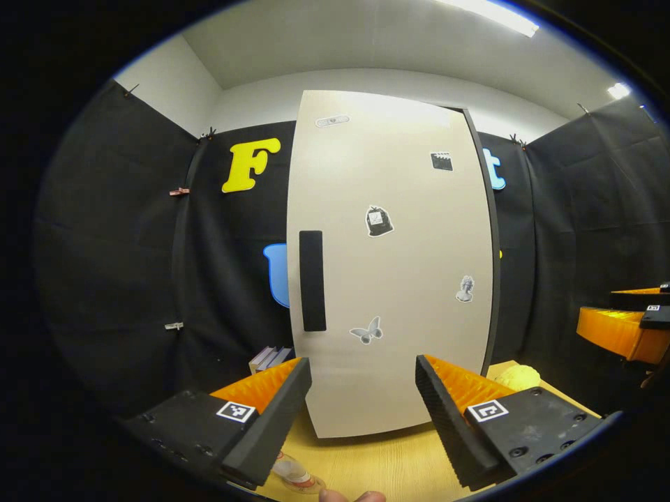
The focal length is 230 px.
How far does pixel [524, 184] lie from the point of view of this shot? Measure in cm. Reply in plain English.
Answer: Pixel [524, 184] has a depth from the camera of 92.6cm.
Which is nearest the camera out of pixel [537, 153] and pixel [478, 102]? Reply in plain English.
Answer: The nearer to the camera, of pixel [537, 153] and pixel [478, 102], is pixel [537, 153].
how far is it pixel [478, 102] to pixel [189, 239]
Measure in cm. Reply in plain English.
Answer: The actual distance between pixel [478, 102] and pixel [189, 239] is close to 207.9cm.
